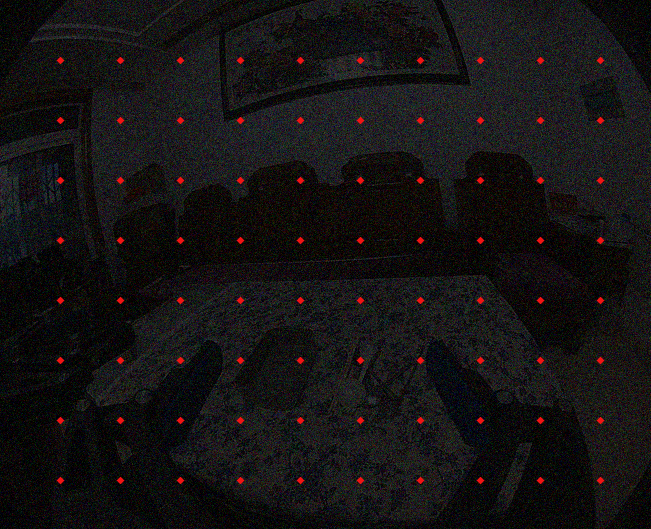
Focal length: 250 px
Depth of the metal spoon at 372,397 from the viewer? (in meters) 0.42 m
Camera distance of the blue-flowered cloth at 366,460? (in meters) 0.30 m
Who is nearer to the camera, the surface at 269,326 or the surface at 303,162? the surface at 269,326
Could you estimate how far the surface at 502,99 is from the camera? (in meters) 1.03 m
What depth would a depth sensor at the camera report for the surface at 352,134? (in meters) 1.44 m
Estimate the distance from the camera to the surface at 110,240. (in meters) 1.66 m
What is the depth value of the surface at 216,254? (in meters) 1.88 m
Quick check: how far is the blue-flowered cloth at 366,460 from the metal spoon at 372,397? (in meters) 0.13 m
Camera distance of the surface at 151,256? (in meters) 1.68 m
